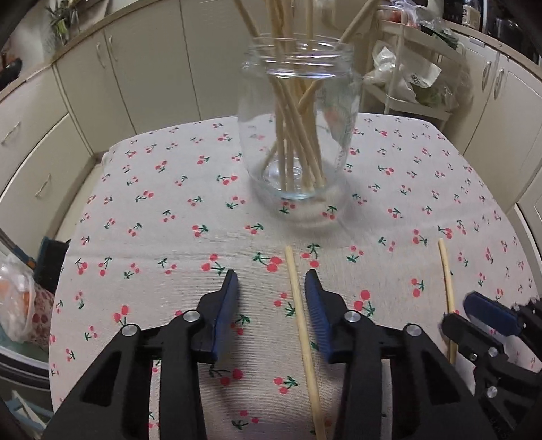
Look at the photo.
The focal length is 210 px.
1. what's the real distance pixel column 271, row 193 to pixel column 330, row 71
10.7 cm
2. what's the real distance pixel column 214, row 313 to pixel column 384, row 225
14.1 cm
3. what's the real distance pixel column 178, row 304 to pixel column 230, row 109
93.9 cm
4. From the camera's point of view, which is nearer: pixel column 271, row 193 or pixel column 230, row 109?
Pixel column 271, row 193
